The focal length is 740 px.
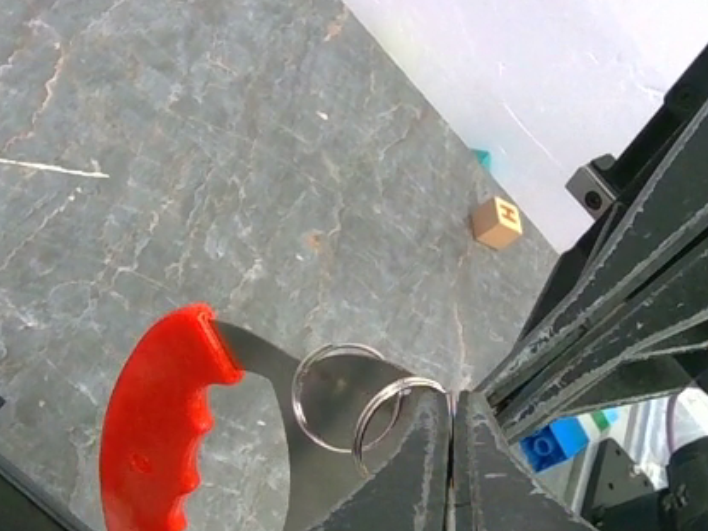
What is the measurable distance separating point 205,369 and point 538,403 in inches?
2.98

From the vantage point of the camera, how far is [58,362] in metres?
0.355

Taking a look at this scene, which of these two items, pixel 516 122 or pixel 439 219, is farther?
pixel 516 122

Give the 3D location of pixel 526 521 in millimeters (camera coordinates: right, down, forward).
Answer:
(20, 29, 80)

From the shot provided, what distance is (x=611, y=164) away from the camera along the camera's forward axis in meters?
0.217

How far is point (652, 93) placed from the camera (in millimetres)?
646

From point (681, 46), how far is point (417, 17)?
0.801 feet

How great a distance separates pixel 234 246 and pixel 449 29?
36.1 centimetres

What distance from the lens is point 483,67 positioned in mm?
704

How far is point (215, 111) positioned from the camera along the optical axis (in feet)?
1.664

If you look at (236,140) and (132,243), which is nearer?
(132,243)

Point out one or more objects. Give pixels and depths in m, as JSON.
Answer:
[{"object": "long red tag", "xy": [161, 439], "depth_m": 0.184}]

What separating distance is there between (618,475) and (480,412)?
0.504 metres

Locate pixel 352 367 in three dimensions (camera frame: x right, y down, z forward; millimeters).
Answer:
(0, 22, 157)

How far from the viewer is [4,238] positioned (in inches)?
14.62

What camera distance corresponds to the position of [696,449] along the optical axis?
0.461 m

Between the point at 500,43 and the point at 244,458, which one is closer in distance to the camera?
the point at 244,458

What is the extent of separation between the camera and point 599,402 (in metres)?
0.180
